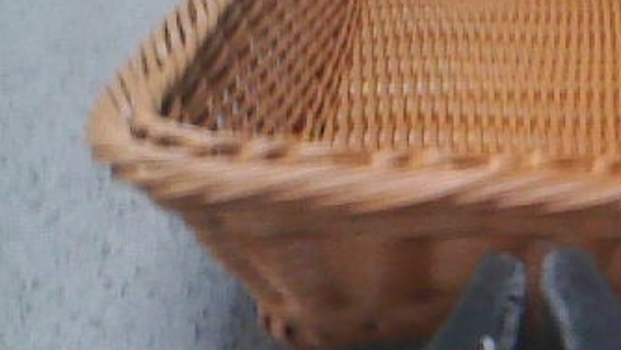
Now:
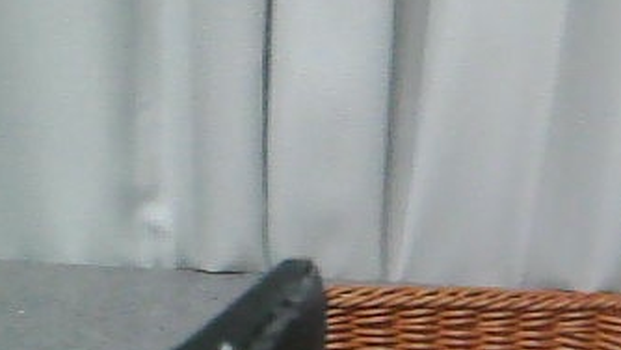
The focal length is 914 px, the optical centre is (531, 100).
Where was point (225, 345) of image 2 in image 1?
on the gripper
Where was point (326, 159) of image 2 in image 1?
out of view
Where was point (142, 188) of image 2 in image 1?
out of view
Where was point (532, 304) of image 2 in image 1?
out of view
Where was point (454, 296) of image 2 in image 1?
out of view
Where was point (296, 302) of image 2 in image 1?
on the gripper
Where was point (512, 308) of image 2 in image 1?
out of view
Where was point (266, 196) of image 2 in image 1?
out of view
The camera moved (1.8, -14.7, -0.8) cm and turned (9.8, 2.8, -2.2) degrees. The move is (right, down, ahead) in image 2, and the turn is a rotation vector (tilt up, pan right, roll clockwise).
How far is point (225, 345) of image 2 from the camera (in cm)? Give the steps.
Same point in image 1: it moves with the camera, so can't triangulate
Depth by eye ≈ 8.2 cm
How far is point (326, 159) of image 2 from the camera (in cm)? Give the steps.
Same point in image 1: out of view, so can't triangulate
Depth by eye ≈ 63.0 cm
